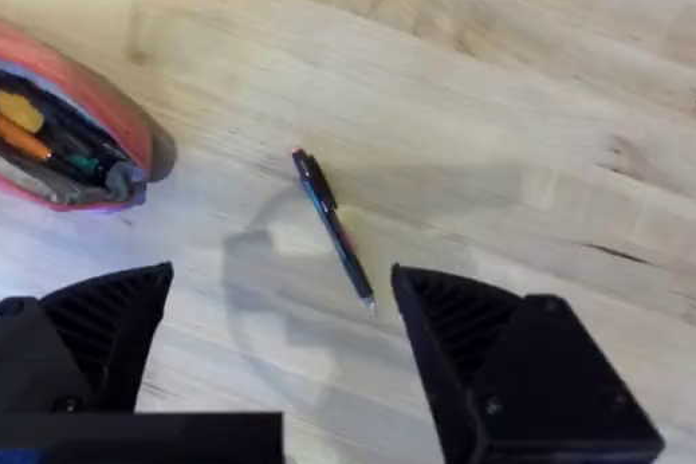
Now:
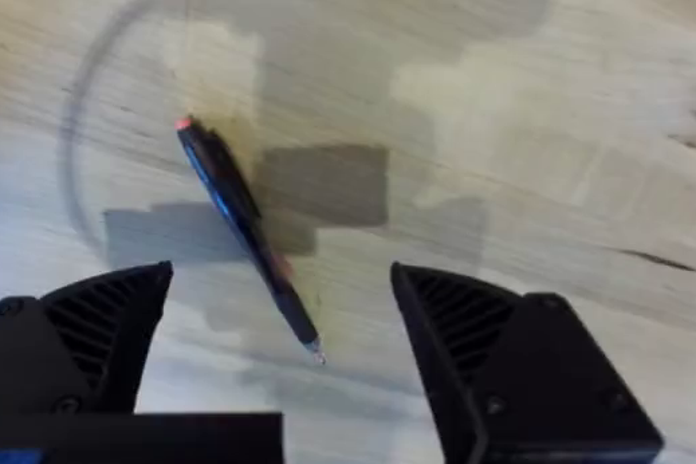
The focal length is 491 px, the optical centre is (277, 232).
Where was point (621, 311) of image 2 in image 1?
[595, 292]
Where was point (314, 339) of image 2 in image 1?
[370, 297]
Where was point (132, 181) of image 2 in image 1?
[263, 185]
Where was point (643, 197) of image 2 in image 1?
[590, 206]
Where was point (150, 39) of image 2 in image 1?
[281, 106]
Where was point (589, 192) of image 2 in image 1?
[552, 201]
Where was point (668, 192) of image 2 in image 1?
[608, 202]
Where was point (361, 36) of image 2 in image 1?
[397, 105]
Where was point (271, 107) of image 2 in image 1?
[345, 144]
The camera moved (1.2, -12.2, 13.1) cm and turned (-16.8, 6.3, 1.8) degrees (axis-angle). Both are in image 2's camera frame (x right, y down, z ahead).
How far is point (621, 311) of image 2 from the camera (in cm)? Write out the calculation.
Same point in image 1: (595, 292)
Lens distortion: small
With the camera's turn undone = (595, 292) rotated by (16.8, -6.3, -1.8) degrees = (525, 139)
Disparity in y = 139 − 311 = -172 px
Pixels from centre = 139 − 232 = -93 px
Depth = (focal length × move down − pixels from centre × move ahead) / disparity = (491 × (-12.2) − (-93) × 13.1) / (-172) = (-5990.2 − (-1218.3)) / (-172) = -4771.9 / (-172) = 27.7 cm
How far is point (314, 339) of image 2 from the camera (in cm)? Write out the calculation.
Same point in image 1: (370, 297)
Lens distortion: small
With the camera's turn undone = (370, 297) rotated by (16.8, -6.3, -1.8) degrees = (315, 150)
Disparity in y = 150 − 339 = -189 px
Pixels from centre = 150 − 232 = -82 px
Depth = (focal length × move down − pixels from centre × move ahead) / disparity = (491 × (-12.2) − (-82) × 13.1) / (-189) = (-5990.2 − (-1074.2)) / (-189) = -4916 / (-189) = 26.0 cm
